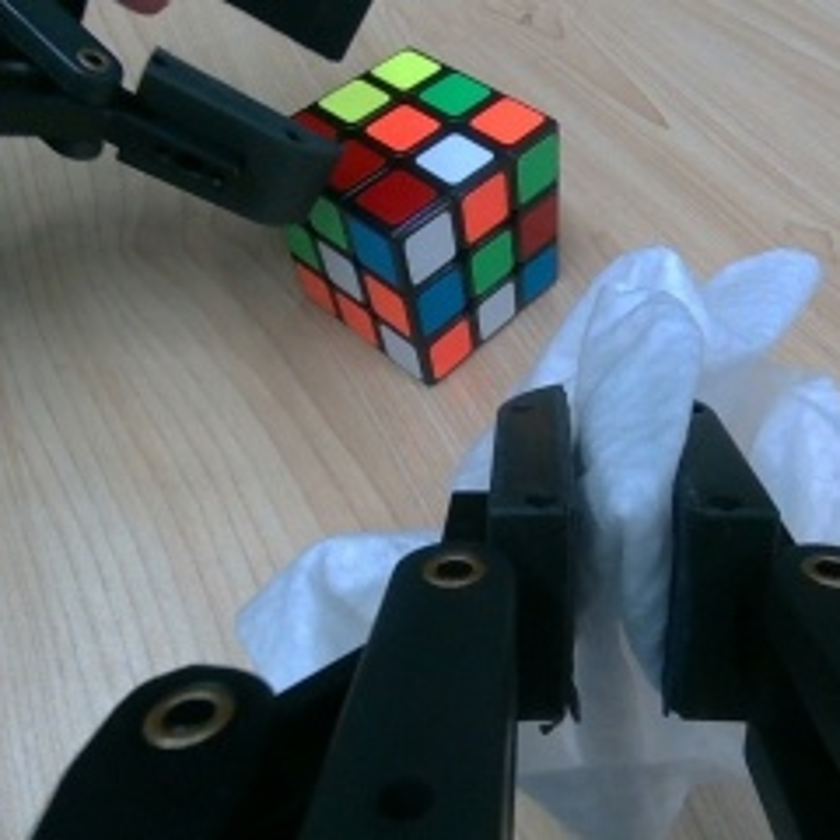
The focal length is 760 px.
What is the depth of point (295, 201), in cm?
17.0
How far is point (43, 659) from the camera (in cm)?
17.2
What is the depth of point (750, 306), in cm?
13.5
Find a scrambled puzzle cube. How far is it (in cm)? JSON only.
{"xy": [425, 239], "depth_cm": 17.7}
